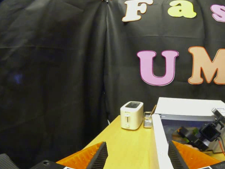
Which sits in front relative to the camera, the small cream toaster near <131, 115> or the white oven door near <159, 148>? white oven door
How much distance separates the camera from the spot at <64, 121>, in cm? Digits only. 65.6
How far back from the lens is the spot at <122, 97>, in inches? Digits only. 37.8
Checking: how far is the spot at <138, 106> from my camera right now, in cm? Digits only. 72.1
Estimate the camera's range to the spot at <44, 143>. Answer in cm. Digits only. 50.3
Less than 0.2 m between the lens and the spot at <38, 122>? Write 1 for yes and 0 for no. 0
